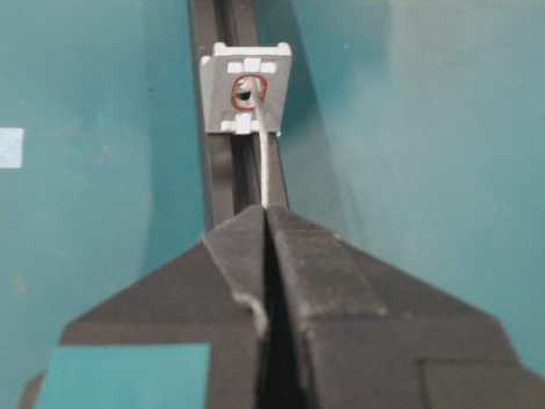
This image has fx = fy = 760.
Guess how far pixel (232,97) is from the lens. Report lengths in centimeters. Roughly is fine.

It's 19 centimeters away.

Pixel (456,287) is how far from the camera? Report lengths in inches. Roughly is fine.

Close to 9 inches.

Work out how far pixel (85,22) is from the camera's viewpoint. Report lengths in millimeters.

Its depth is about 285 millimeters.

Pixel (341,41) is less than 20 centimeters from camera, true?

No

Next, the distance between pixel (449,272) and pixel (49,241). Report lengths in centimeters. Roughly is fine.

12 centimeters or so.

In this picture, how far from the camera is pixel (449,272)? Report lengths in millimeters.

Maybe 234 millimeters.

